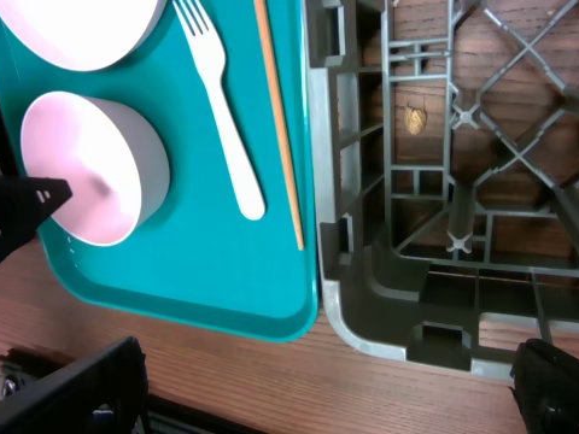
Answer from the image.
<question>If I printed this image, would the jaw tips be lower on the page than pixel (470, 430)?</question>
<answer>no</answer>
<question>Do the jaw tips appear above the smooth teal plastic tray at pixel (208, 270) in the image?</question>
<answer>no</answer>
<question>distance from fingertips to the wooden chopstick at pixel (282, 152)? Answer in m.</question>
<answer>0.202 m</answer>
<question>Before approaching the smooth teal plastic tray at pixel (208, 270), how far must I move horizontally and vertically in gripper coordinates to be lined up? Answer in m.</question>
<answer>left 0.109 m and down 0.118 m</answer>
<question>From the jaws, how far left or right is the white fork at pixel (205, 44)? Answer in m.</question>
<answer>left 0.087 m</answer>
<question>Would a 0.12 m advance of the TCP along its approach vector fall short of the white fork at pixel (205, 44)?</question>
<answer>yes</answer>
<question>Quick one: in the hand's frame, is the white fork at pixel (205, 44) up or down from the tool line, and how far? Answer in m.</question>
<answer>up 0.067 m</answer>
